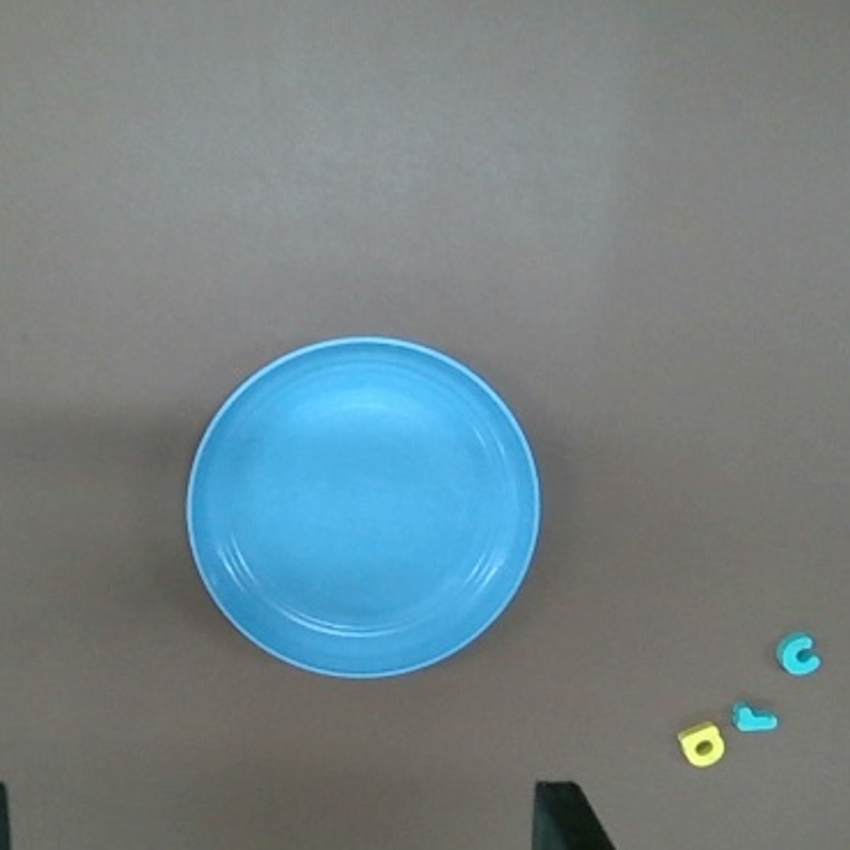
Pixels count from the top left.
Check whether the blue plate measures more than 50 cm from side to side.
no
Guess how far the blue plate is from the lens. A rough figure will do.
52 cm
